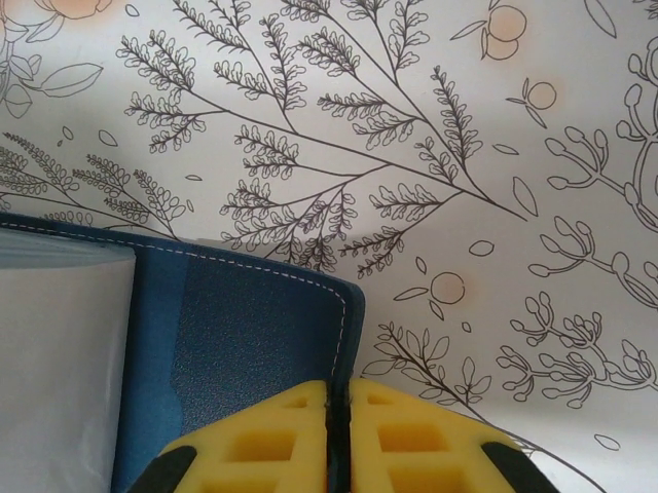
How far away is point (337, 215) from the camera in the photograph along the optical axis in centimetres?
11.1

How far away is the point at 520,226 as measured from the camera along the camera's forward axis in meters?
0.105

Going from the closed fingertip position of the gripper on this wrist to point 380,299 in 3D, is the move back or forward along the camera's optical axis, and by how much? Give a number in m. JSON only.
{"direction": "forward", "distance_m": 0.018}

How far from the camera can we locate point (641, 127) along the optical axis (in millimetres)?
99

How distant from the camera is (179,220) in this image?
4.60 inches

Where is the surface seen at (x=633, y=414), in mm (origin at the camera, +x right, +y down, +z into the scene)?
(79, 44, 105)

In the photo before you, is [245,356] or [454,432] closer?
[454,432]

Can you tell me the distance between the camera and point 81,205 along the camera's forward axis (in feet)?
0.395

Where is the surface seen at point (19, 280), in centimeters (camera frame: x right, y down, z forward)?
(-6.5, 0.7, 8.3)

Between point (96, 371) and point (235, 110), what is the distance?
82mm

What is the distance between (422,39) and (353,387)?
8.8cm

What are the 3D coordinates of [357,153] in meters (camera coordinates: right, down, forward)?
(0.007, -0.025, 0.109)

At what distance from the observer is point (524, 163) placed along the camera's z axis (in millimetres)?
103

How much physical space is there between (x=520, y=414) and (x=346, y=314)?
5.5cm

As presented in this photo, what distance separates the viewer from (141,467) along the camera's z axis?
12.3 centimetres

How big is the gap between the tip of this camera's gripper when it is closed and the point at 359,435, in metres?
0.029

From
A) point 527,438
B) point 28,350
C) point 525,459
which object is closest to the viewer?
point 525,459

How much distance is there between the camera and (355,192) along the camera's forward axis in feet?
0.359

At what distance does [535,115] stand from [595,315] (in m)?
0.054

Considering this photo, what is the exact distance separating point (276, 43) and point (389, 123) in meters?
0.038

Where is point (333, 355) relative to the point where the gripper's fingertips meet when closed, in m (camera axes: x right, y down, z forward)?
(-0.001, -0.006, 0.014)

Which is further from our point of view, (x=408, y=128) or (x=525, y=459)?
(x=408, y=128)

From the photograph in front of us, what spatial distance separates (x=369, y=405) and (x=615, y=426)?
0.251 feet

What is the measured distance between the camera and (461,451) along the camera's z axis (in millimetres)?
60

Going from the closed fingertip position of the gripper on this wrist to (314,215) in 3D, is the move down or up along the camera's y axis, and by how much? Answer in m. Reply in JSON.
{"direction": "up", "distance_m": 0.044}

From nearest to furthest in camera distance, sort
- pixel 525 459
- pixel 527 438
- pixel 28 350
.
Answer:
pixel 525 459, pixel 28 350, pixel 527 438

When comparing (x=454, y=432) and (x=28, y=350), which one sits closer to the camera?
(x=454, y=432)
